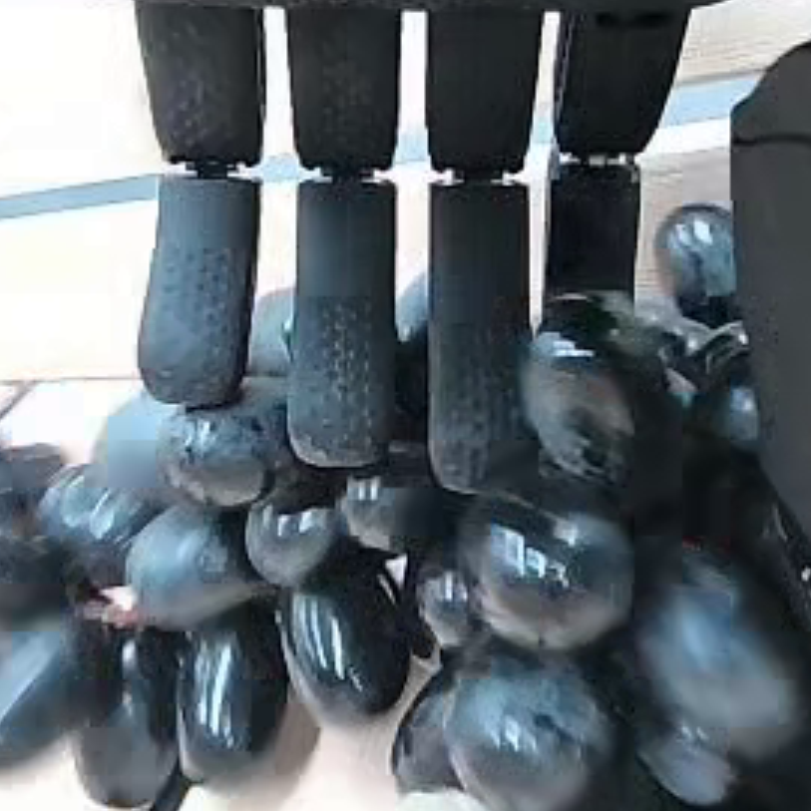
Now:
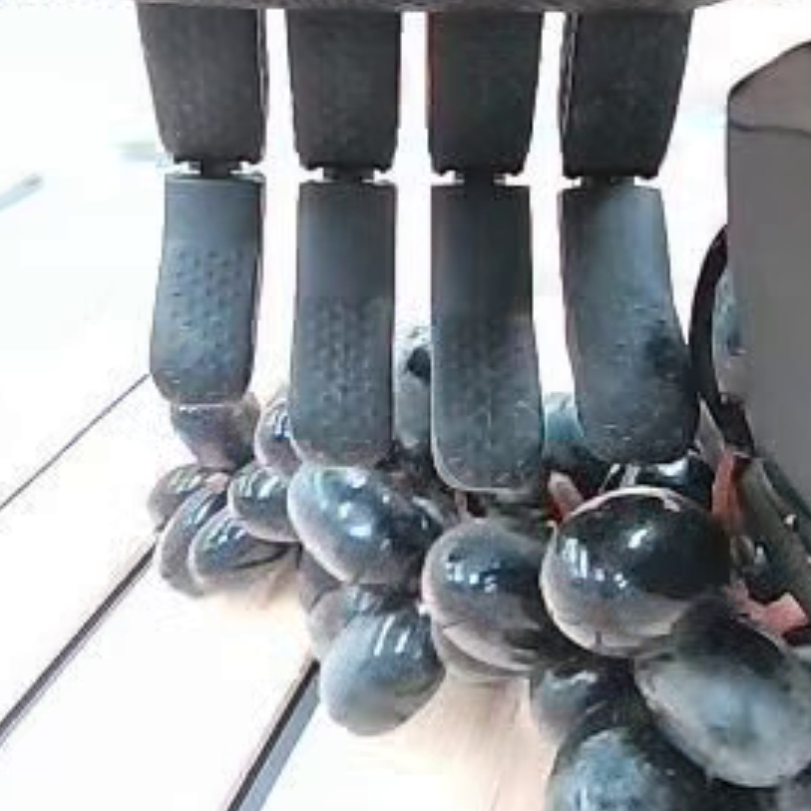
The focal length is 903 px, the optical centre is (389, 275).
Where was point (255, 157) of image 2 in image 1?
moved
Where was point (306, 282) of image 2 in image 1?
moved
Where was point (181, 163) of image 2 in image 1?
moved
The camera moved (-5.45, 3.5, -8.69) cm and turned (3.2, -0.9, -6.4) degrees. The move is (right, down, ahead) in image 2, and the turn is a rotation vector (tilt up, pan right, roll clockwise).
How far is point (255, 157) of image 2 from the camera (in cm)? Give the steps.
Match in image 1: it moved, so can't triangulate
Depth by eye ≈ 13.7 cm
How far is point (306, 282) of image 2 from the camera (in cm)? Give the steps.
Match in image 1: it moved, so can't triangulate
Depth by eye ≈ 13.2 cm
